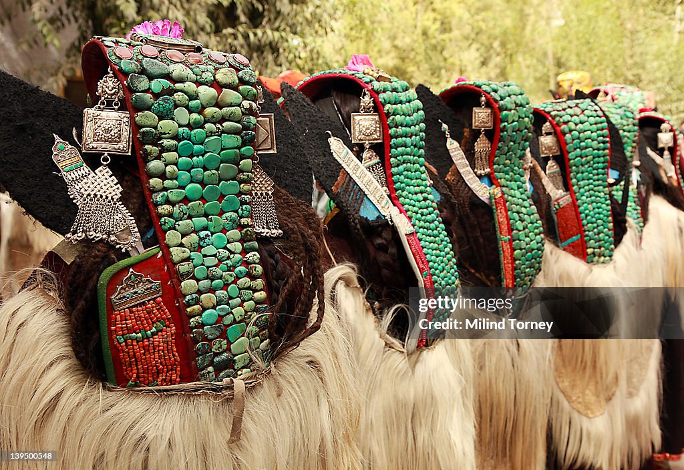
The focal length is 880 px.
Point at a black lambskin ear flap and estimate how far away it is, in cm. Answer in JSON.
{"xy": [287, 155], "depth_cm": 112.9}
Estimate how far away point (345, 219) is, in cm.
130.2
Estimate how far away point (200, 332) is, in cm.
97.7
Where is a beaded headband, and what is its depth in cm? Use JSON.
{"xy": [189, 213], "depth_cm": 97.6}
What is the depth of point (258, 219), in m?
1.05
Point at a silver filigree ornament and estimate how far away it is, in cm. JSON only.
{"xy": [95, 201], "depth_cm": 95.9}
